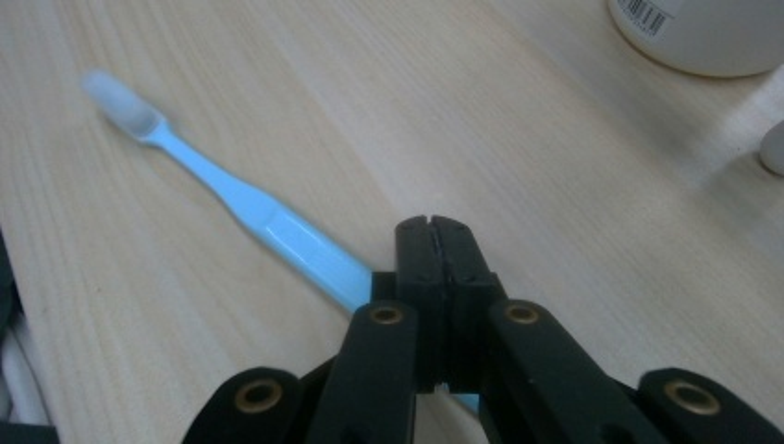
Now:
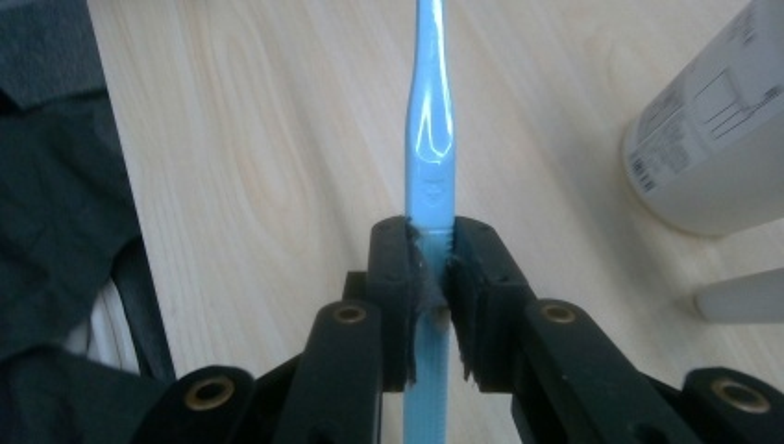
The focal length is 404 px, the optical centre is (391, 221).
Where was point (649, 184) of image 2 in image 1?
[657, 20]
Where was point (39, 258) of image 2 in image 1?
out of view
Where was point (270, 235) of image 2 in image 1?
[174, 193]
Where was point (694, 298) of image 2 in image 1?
[755, 155]
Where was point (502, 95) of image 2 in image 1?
out of view
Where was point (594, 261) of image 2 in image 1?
[609, 138]
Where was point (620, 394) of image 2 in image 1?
on the gripper
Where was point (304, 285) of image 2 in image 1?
[226, 246]
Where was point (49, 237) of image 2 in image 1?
out of view
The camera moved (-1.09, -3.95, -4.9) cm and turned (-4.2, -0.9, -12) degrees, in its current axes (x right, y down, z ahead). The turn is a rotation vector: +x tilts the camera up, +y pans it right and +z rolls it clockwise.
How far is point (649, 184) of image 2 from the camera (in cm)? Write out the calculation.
In image 1: (657, 20)
Lens distortion: small
Without the rotation = (657, 20) rotated by (4.2, 0.9, 12) degrees = (717, 44)
Shift in y = 44 - 184 = -140 px
Pixels from centre = 44 - 221 = -177 px
Depth = (focal length * move down - pixels from centre * move ahead) / shift = (404 * (-3.95) - (-177) * (-4.9)) / (-140) = (-1595.8 - 867.3) / (-140) = -2463.1 / (-140) = 17.6 cm
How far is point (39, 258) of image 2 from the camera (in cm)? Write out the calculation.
In image 1: out of view, so can't triangulate
Depth: about 25.3 cm
